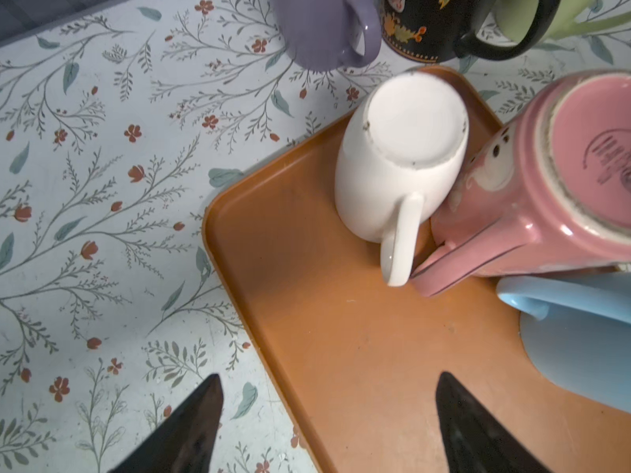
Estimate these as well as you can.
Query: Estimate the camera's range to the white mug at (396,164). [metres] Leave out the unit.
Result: 0.13
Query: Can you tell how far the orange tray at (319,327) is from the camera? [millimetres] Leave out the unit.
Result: 214
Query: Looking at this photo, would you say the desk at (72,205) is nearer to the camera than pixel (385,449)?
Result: no
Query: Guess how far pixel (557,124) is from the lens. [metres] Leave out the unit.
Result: 0.11
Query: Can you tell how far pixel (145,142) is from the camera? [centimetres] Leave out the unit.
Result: 26
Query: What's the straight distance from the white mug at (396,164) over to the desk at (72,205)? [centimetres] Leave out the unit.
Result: 29
